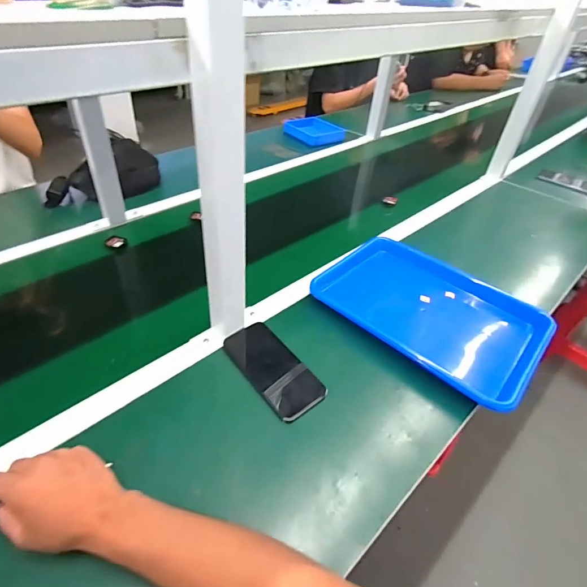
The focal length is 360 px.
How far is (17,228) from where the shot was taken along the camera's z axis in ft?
2.940

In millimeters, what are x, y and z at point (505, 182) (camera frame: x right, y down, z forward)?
(579, -312, 1042)

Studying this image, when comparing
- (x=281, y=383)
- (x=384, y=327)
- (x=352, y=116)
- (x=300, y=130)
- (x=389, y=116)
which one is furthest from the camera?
(x=389, y=116)

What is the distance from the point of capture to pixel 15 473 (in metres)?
0.339

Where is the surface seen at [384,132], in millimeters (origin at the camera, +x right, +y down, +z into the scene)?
(319, -579, 1286)

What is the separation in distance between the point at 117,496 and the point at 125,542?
3.9 cm

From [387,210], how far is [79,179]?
2.455 feet

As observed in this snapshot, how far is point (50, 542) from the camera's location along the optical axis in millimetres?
327

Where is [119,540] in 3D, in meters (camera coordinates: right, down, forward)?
(-0.154, 0.214, 0.324)

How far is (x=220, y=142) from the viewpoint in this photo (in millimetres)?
367

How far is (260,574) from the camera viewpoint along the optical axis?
29.8 cm

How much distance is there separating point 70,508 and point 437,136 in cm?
213.7

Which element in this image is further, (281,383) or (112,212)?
(112,212)

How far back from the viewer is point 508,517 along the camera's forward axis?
1065mm

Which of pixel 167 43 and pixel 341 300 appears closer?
pixel 167 43

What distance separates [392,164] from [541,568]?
160.2 cm

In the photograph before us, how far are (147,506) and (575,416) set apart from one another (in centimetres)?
142.8

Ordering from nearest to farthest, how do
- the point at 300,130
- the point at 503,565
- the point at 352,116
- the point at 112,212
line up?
1. the point at 112,212
2. the point at 503,565
3. the point at 300,130
4. the point at 352,116

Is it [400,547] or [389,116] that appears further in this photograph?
[389,116]

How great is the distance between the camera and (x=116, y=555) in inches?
12.69

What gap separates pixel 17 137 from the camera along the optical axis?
779 millimetres

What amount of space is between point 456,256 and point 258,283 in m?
0.668

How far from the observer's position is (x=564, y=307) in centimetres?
138.6
